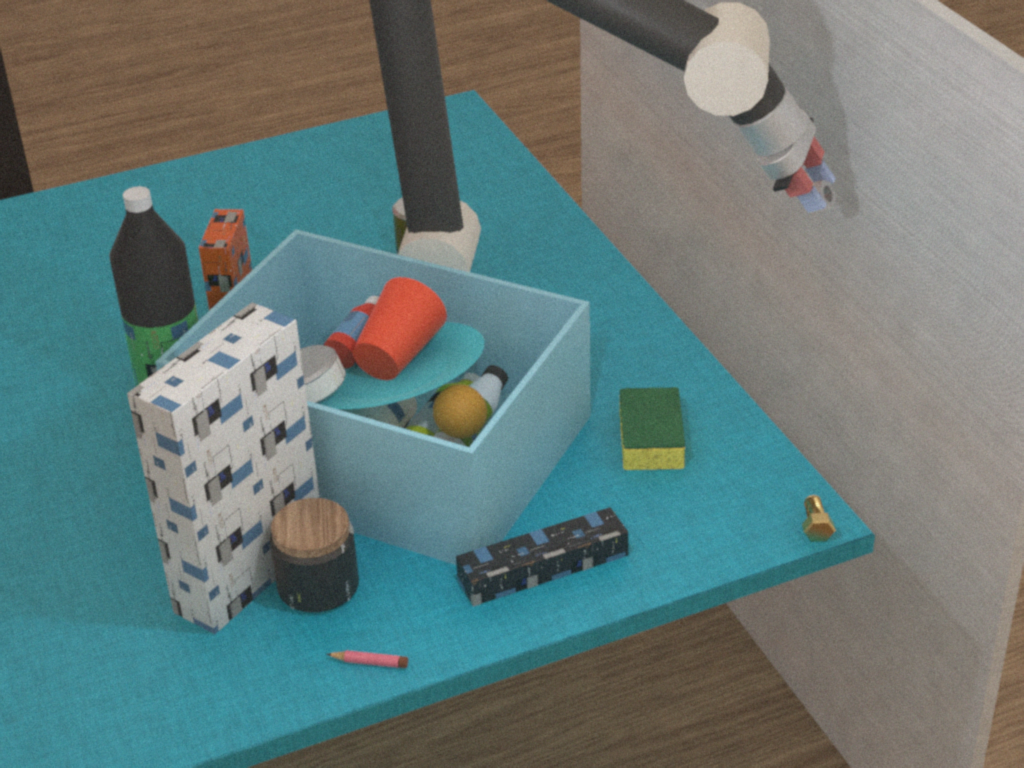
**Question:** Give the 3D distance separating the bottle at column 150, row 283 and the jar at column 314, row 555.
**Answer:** Around 40 centimeters, point to point.

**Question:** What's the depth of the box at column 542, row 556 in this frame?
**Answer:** Approximately 188 centimeters.

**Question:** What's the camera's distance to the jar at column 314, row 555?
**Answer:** 182 centimeters from the camera.

